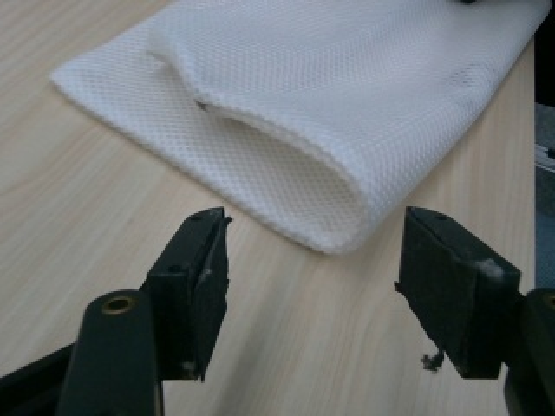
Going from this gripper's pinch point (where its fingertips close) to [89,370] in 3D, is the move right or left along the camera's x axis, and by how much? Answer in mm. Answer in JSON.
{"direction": "left", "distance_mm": 39}

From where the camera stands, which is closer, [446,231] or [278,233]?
[446,231]

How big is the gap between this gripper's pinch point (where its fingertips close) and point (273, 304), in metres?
0.06

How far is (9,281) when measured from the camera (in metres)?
0.15

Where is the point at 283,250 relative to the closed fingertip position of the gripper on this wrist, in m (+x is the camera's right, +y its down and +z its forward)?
(-0.009, 0.012, 0.063)

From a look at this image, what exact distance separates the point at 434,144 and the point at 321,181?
0.06m

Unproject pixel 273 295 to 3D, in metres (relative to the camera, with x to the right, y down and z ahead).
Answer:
(-0.002, 0.038, 0.165)

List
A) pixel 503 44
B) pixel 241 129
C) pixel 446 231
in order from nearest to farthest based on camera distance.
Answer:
pixel 446 231
pixel 241 129
pixel 503 44

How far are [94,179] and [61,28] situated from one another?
4.85 inches

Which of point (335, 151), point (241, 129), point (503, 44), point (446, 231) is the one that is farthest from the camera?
point (503, 44)

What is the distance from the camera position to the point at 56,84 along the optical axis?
20.8 cm

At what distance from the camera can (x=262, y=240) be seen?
17.6 cm

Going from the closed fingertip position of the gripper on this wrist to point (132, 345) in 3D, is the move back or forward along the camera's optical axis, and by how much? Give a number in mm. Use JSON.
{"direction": "back", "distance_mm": 55}

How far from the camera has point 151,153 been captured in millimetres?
192

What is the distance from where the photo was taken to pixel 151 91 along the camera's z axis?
0.695ft

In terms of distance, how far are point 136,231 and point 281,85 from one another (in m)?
0.12

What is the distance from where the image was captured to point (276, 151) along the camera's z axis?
0.20m

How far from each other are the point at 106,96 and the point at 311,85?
11.5cm

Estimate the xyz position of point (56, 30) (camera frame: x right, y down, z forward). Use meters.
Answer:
(-0.137, -0.110, 0.234)

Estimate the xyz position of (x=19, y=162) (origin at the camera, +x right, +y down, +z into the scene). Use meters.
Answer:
(-0.122, -0.022, 0.179)

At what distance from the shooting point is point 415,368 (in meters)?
0.16

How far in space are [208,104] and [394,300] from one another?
0.431 ft

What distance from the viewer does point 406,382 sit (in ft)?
0.50

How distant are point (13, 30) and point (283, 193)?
0.638 ft

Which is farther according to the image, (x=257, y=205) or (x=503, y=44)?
(x=503, y=44)

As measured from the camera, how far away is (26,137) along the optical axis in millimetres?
187

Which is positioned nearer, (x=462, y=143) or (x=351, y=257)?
(x=351, y=257)
